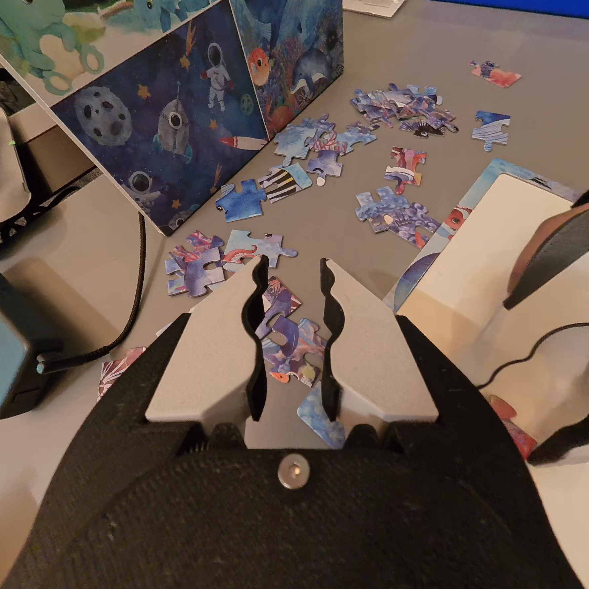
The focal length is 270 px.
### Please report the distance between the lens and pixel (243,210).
24.9 centimetres

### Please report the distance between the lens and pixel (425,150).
26.7 centimetres

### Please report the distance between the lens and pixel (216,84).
21.2 centimetres

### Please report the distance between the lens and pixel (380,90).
30.5 centimetres

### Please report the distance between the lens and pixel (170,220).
23.4 centimetres

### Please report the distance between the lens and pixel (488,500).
5.0 centimetres

